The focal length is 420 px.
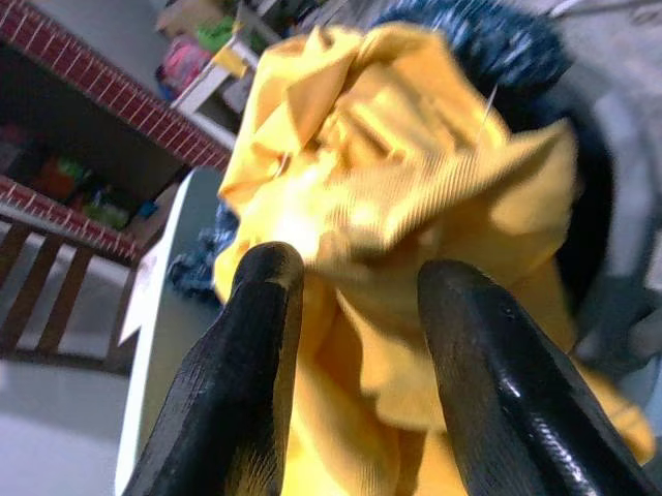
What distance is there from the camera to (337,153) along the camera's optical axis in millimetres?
220

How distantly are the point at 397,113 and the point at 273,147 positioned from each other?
0.337ft

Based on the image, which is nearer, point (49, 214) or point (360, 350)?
point (360, 350)

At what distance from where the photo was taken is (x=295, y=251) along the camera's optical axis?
9.7 centimetres

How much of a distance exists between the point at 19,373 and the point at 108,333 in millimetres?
217

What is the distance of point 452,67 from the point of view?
208 millimetres

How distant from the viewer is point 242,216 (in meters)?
0.323

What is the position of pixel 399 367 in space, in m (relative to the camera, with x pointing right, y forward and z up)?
(0.018, 0.110, -0.031)

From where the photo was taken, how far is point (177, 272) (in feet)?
1.291

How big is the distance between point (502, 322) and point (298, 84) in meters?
0.203

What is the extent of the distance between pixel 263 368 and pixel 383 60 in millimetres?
208

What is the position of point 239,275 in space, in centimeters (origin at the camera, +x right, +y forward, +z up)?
(-1.9, 8.5, -0.5)

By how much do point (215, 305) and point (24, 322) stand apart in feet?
2.439

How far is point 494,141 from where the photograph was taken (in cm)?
18.7

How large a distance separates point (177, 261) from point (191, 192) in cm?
11.9

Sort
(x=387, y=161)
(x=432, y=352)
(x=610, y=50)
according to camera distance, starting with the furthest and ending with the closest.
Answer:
(x=610, y=50), (x=387, y=161), (x=432, y=352)

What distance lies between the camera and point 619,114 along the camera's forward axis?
0.683 feet

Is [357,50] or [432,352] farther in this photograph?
[357,50]

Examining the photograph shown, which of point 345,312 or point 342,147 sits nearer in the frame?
point 345,312

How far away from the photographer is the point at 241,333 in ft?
0.212

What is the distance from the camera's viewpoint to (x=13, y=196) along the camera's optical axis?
42.16 inches

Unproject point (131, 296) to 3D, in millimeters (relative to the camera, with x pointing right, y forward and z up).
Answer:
(-485, 1006, -109)

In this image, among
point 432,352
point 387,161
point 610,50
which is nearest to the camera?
point 432,352
